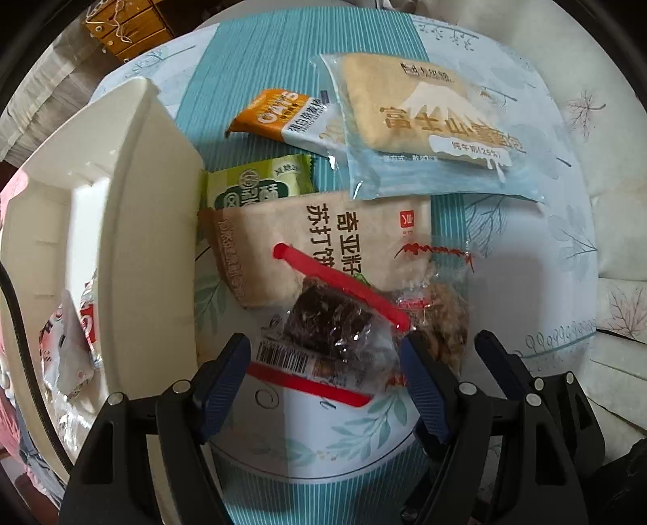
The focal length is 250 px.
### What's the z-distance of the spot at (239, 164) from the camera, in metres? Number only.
0.147

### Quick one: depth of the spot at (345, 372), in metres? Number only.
0.139

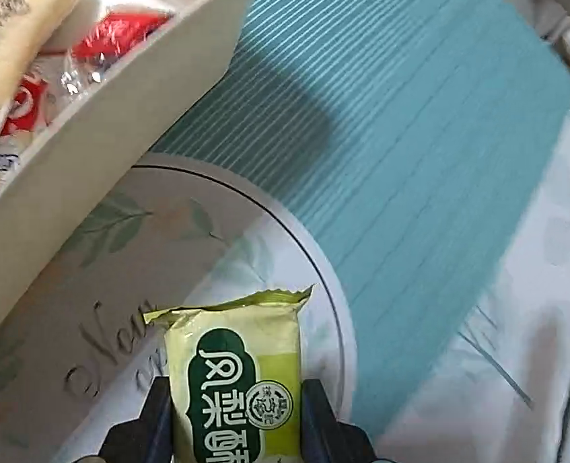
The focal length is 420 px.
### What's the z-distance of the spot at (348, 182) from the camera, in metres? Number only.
0.161

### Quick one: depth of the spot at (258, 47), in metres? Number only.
0.163

